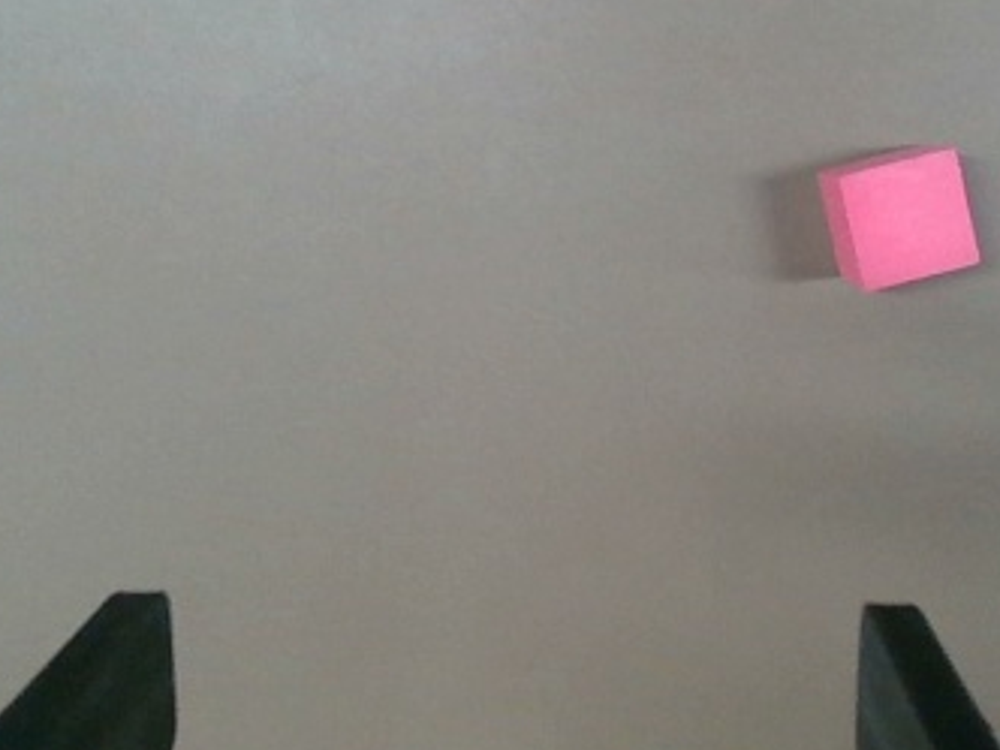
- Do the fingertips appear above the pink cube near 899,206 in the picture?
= no
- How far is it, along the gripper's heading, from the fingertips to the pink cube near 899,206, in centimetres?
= 41.6
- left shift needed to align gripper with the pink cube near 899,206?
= no
